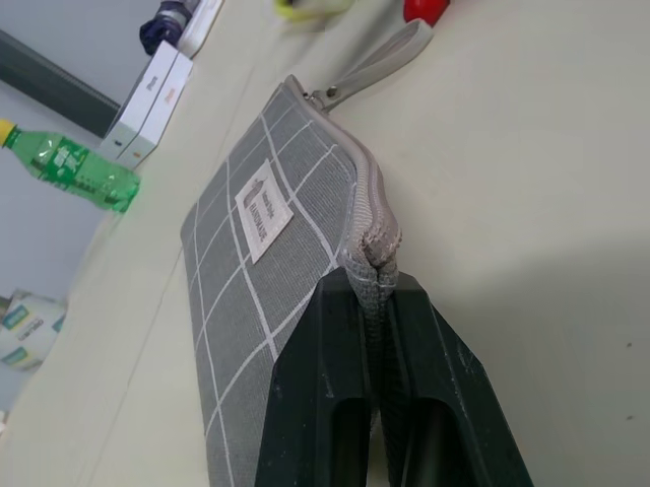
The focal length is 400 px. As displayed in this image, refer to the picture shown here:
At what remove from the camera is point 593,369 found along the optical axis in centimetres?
7.9

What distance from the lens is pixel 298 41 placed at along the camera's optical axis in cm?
30.8

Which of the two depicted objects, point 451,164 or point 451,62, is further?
point 451,62

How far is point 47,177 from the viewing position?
0.446 metres

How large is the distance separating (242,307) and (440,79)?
122 millimetres

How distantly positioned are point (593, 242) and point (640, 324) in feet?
0.068

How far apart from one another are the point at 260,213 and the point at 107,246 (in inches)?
15.75

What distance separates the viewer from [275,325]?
13.5 cm

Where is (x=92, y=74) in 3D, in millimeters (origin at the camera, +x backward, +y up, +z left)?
(-851, 368, 495)

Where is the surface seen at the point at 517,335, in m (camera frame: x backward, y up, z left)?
(-0.092, -0.021, -0.045)

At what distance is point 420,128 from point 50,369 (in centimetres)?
46.4

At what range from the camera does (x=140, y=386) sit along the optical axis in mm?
241

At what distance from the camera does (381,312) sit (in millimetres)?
76

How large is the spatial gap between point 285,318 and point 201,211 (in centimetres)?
13.1

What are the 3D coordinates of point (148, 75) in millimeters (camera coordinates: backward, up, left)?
(-546, 234, 240)

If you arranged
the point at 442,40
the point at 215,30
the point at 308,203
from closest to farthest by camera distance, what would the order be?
the point at 308,203 < the point at 442,40 < the point at 215,30

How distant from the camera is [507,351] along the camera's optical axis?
92mm

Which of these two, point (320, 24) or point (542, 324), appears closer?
point (542, 324)

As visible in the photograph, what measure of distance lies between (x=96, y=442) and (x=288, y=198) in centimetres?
21.4

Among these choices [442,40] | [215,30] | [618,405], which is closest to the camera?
[618,405]

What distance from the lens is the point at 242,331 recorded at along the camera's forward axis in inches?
5.96

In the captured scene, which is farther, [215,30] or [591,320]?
[215,30]

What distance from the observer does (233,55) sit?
0.449m
